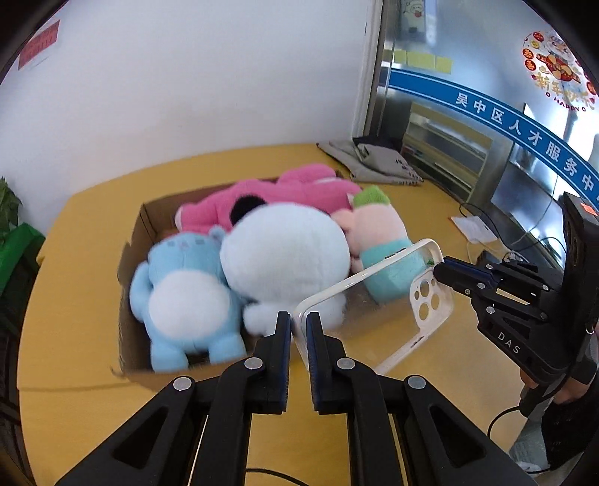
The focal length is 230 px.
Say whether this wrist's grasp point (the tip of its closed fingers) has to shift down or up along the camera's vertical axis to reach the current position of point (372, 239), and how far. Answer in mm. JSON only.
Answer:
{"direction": "up", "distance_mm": 60}

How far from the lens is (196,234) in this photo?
0.290 metres

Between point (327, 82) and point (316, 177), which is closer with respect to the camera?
point (316, 177)

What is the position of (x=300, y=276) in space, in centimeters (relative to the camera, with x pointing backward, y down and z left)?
(-24.0, 2.1, -0.4)

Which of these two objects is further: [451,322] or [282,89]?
[282,89]

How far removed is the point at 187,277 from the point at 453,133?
982mm

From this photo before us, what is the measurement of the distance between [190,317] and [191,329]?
0.046ft

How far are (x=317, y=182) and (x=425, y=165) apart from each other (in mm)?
721

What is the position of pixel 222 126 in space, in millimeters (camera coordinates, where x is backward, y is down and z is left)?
(-752, -500, 286)

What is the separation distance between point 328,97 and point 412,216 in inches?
26.17

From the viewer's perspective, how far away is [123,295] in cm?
23.8

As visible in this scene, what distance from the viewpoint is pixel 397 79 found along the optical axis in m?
0.751

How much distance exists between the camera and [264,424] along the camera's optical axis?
22.2 cm

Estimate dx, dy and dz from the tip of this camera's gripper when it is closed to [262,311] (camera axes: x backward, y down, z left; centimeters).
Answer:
(-12.9, 2.9, 3.9)

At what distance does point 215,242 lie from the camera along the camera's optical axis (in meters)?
0.305

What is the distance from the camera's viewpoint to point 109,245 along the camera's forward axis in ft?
1.322

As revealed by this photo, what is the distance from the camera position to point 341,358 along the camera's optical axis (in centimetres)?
8.1

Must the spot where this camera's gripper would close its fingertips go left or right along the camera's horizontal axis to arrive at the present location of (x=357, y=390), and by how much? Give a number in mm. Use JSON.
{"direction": "right", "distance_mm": 19}

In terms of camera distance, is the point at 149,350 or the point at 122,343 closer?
the point at 122,343

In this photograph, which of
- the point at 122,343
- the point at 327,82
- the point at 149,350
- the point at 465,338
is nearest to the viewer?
the point at 122,343

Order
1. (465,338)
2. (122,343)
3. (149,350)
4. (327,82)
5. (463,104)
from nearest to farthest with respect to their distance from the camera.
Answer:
(122,343) < (149,350) < (465,338) < (463,104) < (327,82)

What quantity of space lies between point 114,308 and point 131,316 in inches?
4.55

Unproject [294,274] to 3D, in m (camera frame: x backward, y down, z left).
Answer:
(-0.239, 0.018, 0.003)

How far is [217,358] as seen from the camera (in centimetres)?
23.4

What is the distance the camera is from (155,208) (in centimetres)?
39.2

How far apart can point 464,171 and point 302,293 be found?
850mm

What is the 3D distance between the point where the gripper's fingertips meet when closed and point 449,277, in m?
0.141
